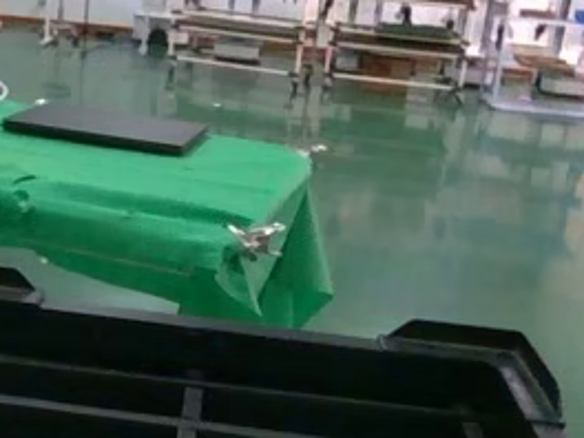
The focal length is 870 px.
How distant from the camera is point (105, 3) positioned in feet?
28.059

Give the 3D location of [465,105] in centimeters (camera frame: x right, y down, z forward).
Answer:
(143.8, -96.8, 768.1)

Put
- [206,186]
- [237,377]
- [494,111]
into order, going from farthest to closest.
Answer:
[494,111], [206,186], [237,377]

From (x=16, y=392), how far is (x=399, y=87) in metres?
7.526

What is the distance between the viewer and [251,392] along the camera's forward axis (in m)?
0.448

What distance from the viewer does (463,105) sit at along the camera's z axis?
7.674 m

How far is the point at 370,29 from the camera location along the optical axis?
291.82 inches

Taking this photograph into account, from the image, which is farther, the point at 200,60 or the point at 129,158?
the point at 200,60

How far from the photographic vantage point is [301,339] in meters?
0.463

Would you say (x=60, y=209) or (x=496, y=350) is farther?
(x=60, y=209)

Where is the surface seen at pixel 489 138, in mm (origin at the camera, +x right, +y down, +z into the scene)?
(1361, -569, 6396)

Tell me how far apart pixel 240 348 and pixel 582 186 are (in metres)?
5.126

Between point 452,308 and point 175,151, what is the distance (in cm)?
188.8

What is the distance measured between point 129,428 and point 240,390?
0.218ft

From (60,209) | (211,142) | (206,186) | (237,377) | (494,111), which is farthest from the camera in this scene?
(494,111)

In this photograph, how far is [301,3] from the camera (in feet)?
26.438

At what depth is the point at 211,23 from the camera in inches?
284.82

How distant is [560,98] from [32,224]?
7655 millimetres

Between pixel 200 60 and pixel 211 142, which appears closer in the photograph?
pixel 211 142

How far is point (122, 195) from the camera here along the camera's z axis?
1.131 m

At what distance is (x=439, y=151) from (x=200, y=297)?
4736 millimetres

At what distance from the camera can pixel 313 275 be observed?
162.2cm

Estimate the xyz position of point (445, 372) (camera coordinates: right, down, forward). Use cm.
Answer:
(7.8, 8.0, 47.1)
